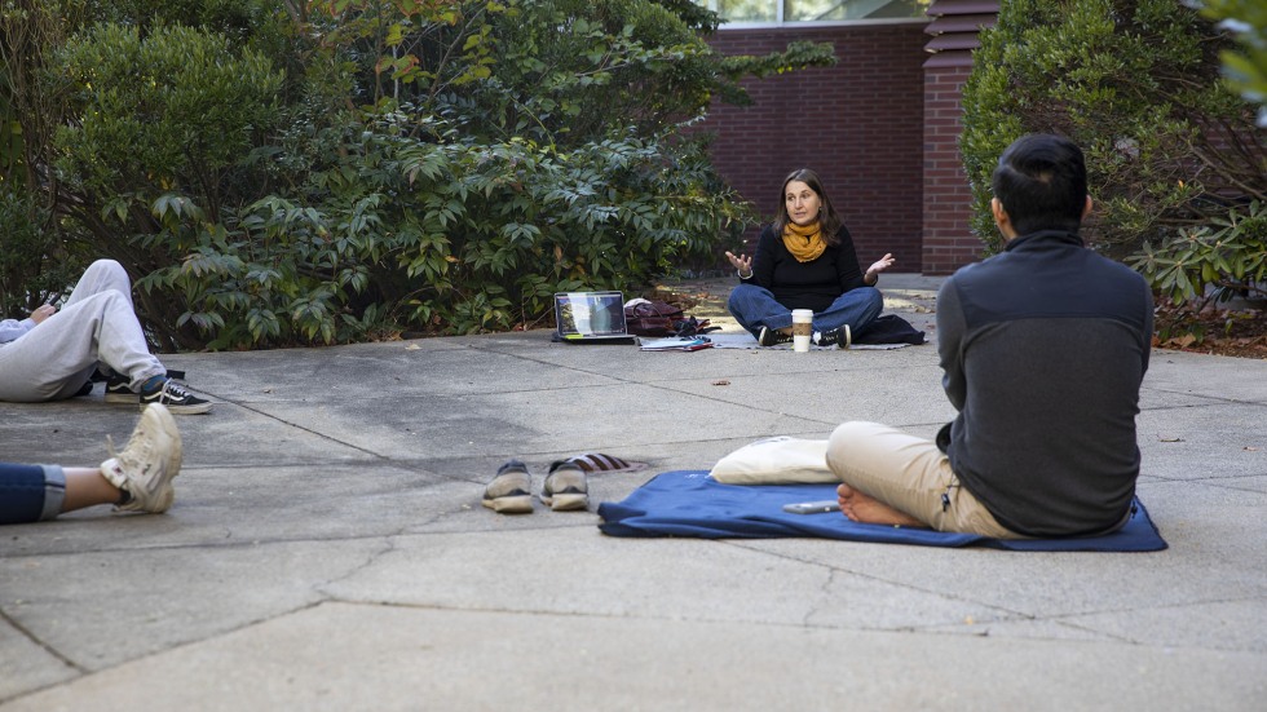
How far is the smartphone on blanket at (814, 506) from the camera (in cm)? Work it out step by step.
Edges: (783, 510), (839, 506)
Actual size ≈ 17.1 cm
Size in pixels = √((839 − 783)² + (510 − 506)²) = 56 px
Focal length ≈ 1380 px
Distance = focal length × actual size ÷ size in pixels = 1380 × 17.1 ÷ 56 = 421.4 cm
